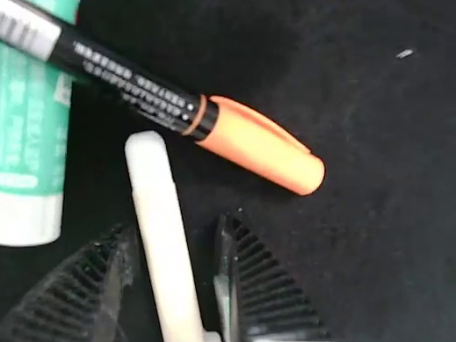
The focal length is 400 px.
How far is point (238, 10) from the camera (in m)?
0.12
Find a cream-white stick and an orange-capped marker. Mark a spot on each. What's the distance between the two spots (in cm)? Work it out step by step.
Cream-white stick: pixel (156, 182), depth ≈ 11.6 cm
Orange-capped marker: pixel (162, 90), depth ≈ 9.8 cm
Difference in the image plane ≈ 2.3 cm
Depth difference = 11.6 - 9.8 = 1.8 cm
Total distance = √(difference in the image plane² + depth difference²) = √(2.3² + 1.8²) = 2.9 cm
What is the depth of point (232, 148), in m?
0.11
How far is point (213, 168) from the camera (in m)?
0.13
